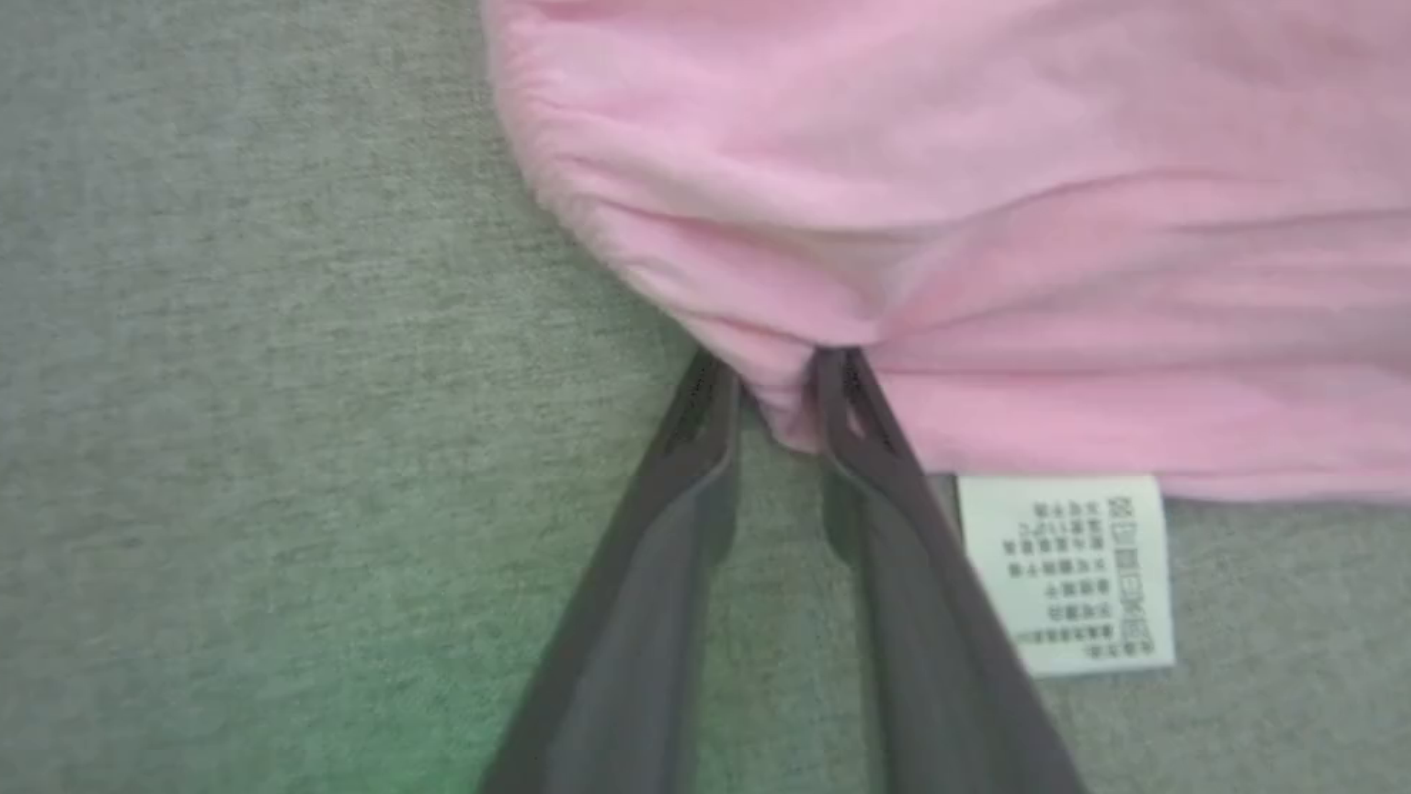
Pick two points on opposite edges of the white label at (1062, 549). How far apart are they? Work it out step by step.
True size ≈ 2.6 cm
Edge pixels: (1058, 478), (1071, 676)
Apparent size = √((1071 − 1058)² + (676 − 478)²) = 198 px
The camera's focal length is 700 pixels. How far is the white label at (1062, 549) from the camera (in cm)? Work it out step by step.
Depth = focal length × true size / apparent size = 700 × 2.6 / 198 = 9.2 cm
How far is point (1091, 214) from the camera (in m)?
0.099
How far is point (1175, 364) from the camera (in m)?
0.102
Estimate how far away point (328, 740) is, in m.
0.082
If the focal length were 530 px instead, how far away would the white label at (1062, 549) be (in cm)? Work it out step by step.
Depth = focal length × true size / apparent size = 530 × 2.6 / 198 = 7.0 cm
